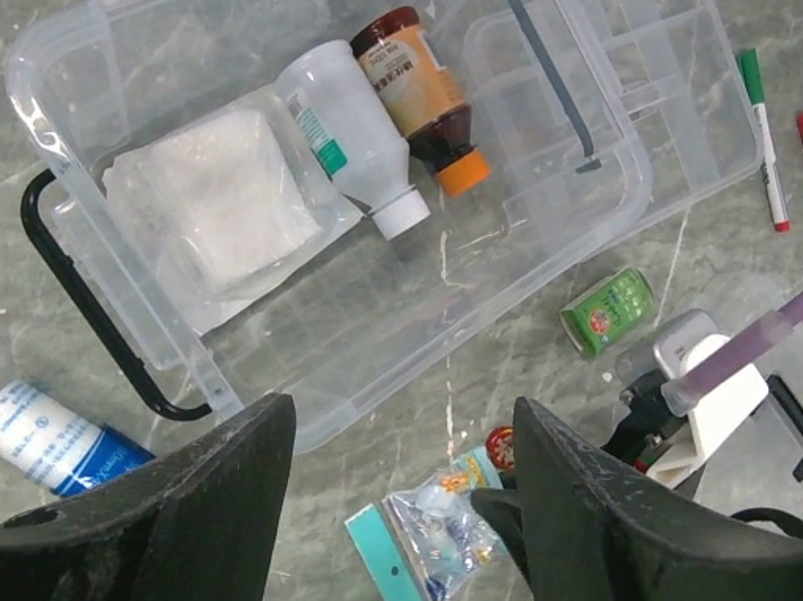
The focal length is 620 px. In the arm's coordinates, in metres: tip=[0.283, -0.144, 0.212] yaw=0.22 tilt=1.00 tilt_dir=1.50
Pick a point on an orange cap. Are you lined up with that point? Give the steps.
Orange cap: pixel (468, 170)
Going straight down, the gripper lands at: (339, 401)
Offset right in the image ≈ 0.090 m
Offset up in the image ≈ 0.123 m
Image right, in the arm's axes = (cos(yaw), sin(yaw)) = (cos(0.22), sin(0.22)) = (0.976, 0.218)
Image up, in the arm's axes = (-sin(yaw), cos(yaw)) = (-0.218, 0.976)
Move = offset right × image right + offset up × image up = 0.090 × (0.976, 0.218) + 0.123 × (-0.218, 0.976) = (0.061, 0.140) m
Target = tip + move = (0.283, -0.144) + (0.061, 0.140) = (0.344, -0.004) m
Distance to move = √(0.061² + 0.140²) = 0.153 m
Lined up (within 0.02 m)? 0.153 ≥ 0.02, so no
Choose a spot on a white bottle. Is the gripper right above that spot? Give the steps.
White bottle: pixel (339, 112)
Going straight down, the gripper lands at: (339, 401)
Offset right in the image ≈ 0.016 m
Offset up in the image ≈ 0.142 m
Image right, in the arm's axes = (cos(yaw), sin(yaw)) = (cos(0.22), sin(0.22)) = (0.976, 0.218)
Image up, in the arm's axes = (-sin(yaw), cos(yaw)) = (-0.218, 0.976)
Move = offset right × image right + offset up × image up = 0.016 × (0.976, 0.218) + 0.142 × (-0.218, 0.976) = (-0.015, 0.142) m
Target = tip + move = (0.283, -0.144) + (-0.015, 0.142) = (0.268, -0.002) m
Distance to move = √((-0.015)² + 0.142²) = 0.143 m
Lined up (within 0.02 m)? 0.143 ≥ 0.02, so no
